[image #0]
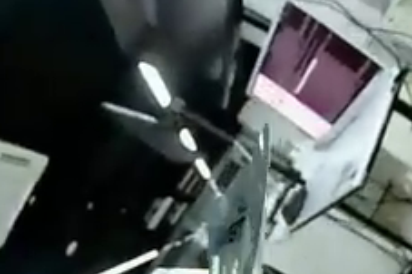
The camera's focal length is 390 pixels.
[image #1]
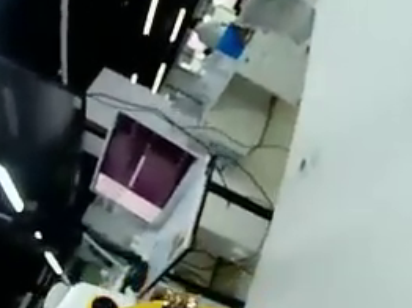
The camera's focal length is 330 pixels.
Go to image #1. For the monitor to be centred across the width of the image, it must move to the right.
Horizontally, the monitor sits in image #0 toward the right.
